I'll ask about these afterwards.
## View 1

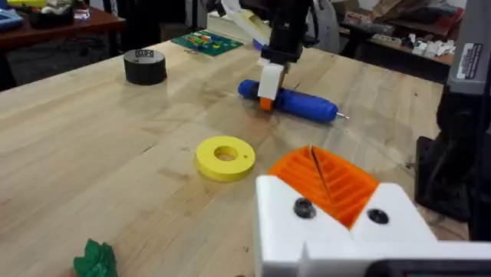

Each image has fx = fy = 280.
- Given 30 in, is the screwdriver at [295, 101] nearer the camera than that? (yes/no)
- yes
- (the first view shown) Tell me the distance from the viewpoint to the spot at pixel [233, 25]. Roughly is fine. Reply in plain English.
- Close to 37 in.
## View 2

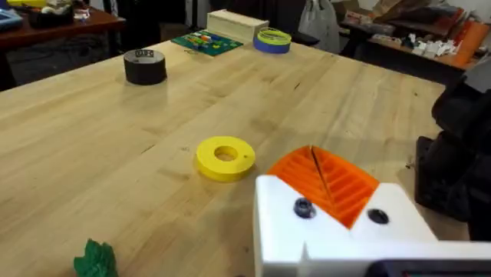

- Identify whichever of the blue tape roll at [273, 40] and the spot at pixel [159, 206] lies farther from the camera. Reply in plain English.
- The blue tape roll at [273, 40] is further away.
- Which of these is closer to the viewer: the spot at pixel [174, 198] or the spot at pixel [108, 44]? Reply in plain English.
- The spot at pixel [174, 198] is closest.
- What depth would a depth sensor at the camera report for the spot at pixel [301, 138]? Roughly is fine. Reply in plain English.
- I'd say 20 in.
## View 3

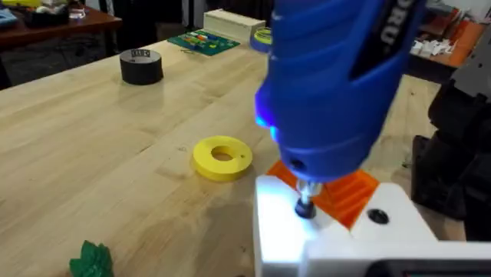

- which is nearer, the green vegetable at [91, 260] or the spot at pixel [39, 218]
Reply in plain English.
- the green vegetable at [91, 260]
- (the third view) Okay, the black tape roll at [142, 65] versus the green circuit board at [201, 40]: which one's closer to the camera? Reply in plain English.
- I'd say the black tape roll.
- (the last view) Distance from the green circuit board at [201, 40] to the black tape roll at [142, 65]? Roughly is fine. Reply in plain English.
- Somewhere around 13 in.
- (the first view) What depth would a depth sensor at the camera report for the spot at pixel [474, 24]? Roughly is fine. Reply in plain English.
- About 14 in from the camera.
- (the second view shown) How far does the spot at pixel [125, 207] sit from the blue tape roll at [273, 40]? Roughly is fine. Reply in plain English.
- It comes to 28 in.
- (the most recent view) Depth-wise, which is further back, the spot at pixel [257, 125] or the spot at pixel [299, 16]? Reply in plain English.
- That would be the spot at pixel [257, 125].
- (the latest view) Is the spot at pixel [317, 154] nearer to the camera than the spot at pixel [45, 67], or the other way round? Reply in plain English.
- The spot at pixel [317, 154] is nearer the lens.
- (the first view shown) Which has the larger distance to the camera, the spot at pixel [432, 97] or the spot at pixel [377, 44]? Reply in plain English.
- The spot at pixel [377, 44] is the farther one.
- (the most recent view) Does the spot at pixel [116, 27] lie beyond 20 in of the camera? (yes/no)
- yes
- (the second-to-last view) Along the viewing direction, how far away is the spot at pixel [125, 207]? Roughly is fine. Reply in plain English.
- 13 in from the camera.
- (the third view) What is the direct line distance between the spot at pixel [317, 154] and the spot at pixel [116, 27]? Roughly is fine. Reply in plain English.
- Roughly 56 in.
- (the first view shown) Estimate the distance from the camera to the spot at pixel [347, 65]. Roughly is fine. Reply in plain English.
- Depth: 34 in.
